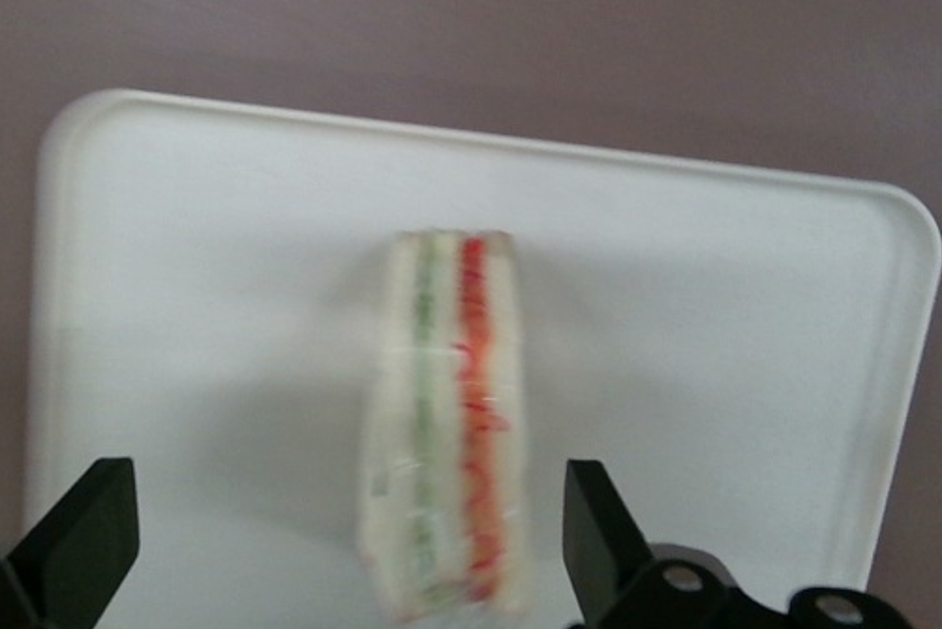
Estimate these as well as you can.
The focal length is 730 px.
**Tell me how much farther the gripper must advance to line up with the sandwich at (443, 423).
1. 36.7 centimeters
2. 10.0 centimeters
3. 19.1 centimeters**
2. 10.0 centimeters

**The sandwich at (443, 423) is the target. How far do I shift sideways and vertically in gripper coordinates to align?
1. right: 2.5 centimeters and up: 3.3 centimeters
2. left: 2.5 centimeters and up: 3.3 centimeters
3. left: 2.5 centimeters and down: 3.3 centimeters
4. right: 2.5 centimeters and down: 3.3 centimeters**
4. right: 2.5 centimeters and down: 3.3 centimeters

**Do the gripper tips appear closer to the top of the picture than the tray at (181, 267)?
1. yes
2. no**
2. no

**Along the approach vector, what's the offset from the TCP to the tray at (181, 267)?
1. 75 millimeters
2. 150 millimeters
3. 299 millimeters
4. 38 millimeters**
2. 150 millimeters

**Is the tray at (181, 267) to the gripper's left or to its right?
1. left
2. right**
1. left

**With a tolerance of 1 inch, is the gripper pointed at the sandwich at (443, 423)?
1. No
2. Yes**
1. No

